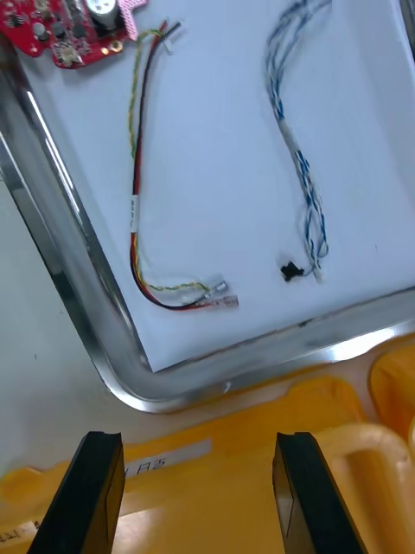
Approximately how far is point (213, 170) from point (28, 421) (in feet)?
0.776

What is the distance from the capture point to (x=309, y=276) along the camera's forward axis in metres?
0.219

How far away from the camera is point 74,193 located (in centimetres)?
22.0

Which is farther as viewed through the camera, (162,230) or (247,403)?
(247,403)

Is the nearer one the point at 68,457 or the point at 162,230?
the point at 162,230

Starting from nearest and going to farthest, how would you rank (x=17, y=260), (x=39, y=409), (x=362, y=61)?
(x=362, y=61), (x=17, y=260), (x=39, y=409)

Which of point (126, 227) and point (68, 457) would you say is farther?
point (68, 457)

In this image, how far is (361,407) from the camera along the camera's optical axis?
0.233m

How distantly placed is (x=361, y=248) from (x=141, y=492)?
0.637 ft

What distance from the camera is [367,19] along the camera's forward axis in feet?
0.611

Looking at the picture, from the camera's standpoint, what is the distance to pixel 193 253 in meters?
0.222

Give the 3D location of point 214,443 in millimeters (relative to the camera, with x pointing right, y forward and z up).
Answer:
(9, 211, -104)

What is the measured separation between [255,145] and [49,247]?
5.36 inches

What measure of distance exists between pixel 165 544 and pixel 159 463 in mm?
122

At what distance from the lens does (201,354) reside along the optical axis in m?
0.236

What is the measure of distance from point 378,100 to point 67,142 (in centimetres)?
18.8

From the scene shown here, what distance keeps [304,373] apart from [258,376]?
0.046m

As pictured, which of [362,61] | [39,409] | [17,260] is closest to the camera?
[362,61]

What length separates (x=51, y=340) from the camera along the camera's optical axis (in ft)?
0.819

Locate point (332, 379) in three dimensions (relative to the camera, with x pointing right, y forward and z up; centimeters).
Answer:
(9.1, 23.3, -7.1)

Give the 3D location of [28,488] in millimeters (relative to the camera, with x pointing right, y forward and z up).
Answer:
(-128, 253, -159)

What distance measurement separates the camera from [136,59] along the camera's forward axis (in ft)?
0.654

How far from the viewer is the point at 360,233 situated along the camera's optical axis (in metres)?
0.211
